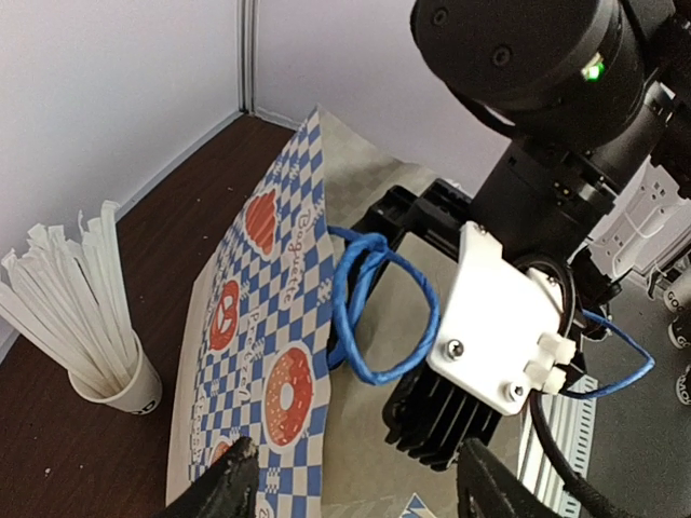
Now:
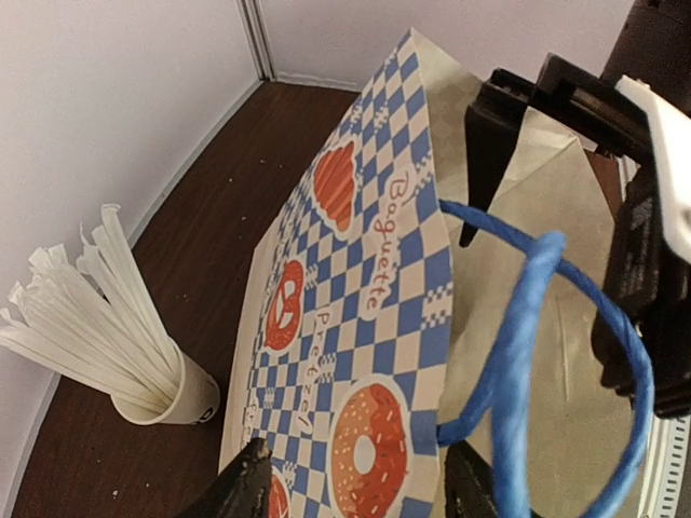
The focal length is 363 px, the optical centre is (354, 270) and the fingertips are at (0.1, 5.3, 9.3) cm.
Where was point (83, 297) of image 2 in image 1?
[72, 275]
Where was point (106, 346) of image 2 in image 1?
[75, 324]
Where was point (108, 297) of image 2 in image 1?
[93, 280]
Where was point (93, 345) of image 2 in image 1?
[64, 321]
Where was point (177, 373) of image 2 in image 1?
[132, 362]
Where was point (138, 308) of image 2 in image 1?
[112, 295]
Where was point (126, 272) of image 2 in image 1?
[110, 262]
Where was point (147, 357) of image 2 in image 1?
[110, 341]
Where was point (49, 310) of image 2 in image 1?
[35, 280]
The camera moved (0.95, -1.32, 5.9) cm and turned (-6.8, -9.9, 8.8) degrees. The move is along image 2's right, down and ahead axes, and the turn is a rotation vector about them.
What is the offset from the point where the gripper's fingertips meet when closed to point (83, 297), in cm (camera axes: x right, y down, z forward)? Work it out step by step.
Match in image 1: (72, 275)
Lens distortion: too large to triangulate
Depth ≈ 20.2 cm
Right of the camera ≈ -18.7 cm
Down from the camera ≈ 1.9 cm
From the fingertips = (right, down, depth) - fingertips = (-18.7, 1.9, 20.2) - (0.1, 5.3, 9.3) = (-18.8, -3.4, 10.9) cm
Is that point where the fingertips would close? no
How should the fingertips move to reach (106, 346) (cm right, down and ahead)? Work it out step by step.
Match in image 1: (75, 324)
Lens distortion: too large to triangulate
Depth ≈ 25.4 cm
Right of the camera ≈ -21.1 cm
Down from the camera ≈ 6.5 cm
From the fingertips = (right, down, depth) - fingertips = (-21.1, 6.5, 25.4) - (0.1, 5.3, 9.3) = (-21.2, 1.2, 16.1) cm
Is that point where the fingertips would close? no
